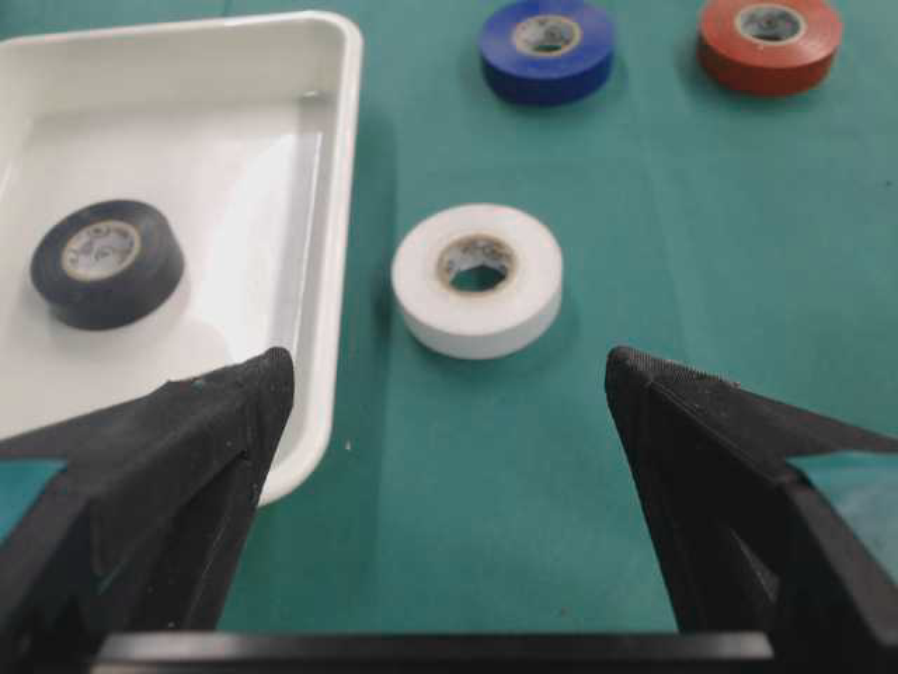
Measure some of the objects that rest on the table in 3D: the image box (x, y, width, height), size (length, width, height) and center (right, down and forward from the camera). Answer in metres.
1. white tape roll: [391, 204, 172, 155], [0.075, 0.072, 0.021], [0.013, -0.024, 0.403] m

